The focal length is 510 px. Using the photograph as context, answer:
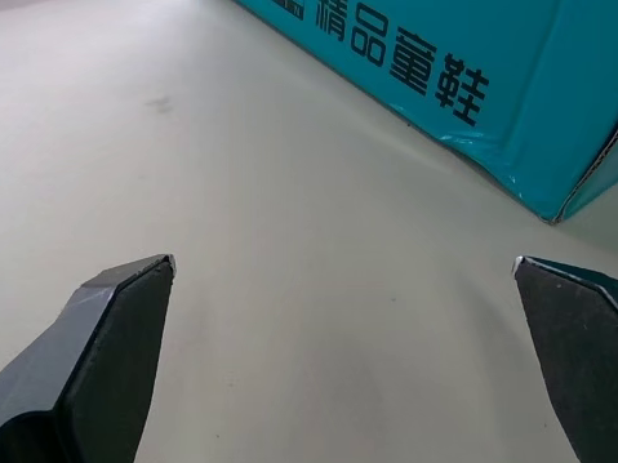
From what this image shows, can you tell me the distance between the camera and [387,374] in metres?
0.121

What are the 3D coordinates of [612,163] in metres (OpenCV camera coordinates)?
(0.086, -0.019, 0.144)

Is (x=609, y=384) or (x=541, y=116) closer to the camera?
(x=609, y=384)

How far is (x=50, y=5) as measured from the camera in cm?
24.8

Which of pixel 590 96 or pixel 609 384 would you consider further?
pixel 590 96

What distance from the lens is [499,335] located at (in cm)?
12.7

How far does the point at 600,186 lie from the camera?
0.155m

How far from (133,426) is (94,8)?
23.1 centimetres

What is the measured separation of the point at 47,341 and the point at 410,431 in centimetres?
7.9

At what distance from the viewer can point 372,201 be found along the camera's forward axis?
0.525 feet

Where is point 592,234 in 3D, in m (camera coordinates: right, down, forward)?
(0.085, 0.001, 0.150)

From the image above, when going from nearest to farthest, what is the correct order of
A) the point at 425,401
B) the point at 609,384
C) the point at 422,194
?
the point at 609,384
the point at 425,401
the point at 422,194

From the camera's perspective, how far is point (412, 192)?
163mm

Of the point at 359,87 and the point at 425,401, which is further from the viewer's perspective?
the point at 359,87

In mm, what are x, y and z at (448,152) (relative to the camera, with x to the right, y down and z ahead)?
(48, -27, 176)

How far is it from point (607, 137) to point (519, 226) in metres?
0.035

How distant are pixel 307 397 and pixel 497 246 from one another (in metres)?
0.072

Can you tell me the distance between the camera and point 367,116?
188mm

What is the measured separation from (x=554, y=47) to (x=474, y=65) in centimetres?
2.6

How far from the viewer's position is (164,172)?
168 millimetres

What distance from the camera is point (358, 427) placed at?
112mm

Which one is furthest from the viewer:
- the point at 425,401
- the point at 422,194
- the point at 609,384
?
the point at 422,194

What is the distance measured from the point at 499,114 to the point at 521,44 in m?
0.022
